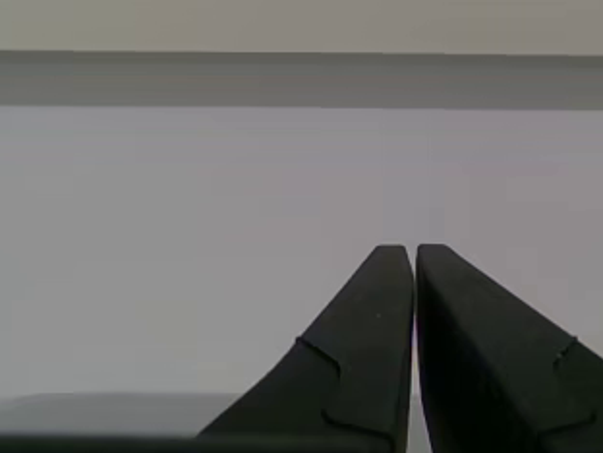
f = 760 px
### Tell me the distance from the viewpoint to the spot at (422, 198). Measure in mm.
The spot at (422, 198) sits about 561mm away.

### Please report the distance between the lens and the spot at (273, 107). Measure in mm.
About 534mm.

### Please report the distance between the lens and the spot at (143, 310). Measure in mm.
About 606mm from the camera.

